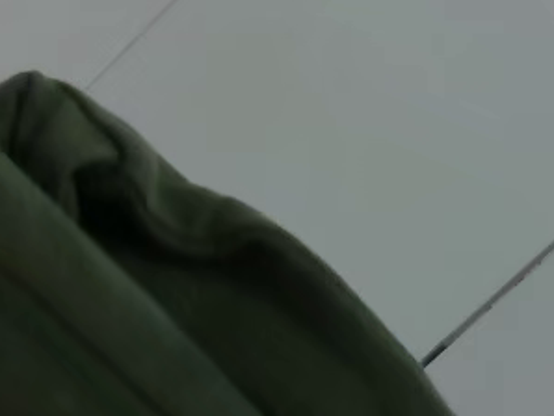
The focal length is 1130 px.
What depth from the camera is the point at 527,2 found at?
0.88 metres

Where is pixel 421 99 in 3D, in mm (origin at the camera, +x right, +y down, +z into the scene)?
(114, -86, 897)

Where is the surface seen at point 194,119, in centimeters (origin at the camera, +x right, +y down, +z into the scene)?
(-7.0, -7.5, 95.8)

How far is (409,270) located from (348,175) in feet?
0.30

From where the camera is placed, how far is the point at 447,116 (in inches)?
34.97

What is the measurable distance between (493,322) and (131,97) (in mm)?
363

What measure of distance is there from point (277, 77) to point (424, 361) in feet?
0.86

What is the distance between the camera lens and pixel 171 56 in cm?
97.1

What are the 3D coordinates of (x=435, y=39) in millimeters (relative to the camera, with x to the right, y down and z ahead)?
(126, -134, 899)

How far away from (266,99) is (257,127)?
0.080 feet

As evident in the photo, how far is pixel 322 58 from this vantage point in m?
0.93

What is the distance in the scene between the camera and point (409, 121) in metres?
0.90

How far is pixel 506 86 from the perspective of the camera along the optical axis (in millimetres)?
877

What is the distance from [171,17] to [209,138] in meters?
0.11

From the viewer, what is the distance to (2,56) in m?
1.03

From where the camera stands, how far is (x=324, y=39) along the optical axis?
92.8cm

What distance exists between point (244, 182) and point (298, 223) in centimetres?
5.9

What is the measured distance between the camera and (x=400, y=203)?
891mm
